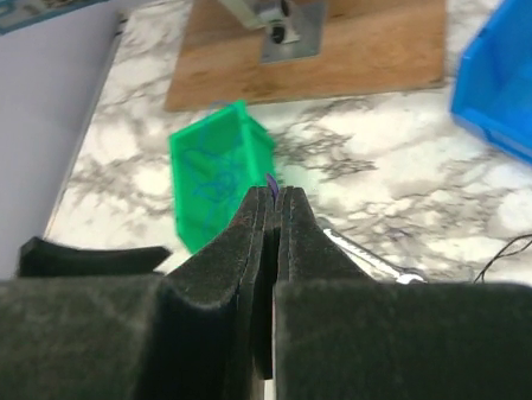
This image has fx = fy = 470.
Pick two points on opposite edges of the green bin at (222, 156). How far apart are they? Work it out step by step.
True size ≈ 13.9 cm
Edge pixels: (176, 199), (265, 131)
Apparent size = sqrt((265 - 176)^2 + (199 - 131)^2) = 112 px
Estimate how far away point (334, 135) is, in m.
0.603
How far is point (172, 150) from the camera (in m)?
0.609
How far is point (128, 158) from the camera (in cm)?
76.0
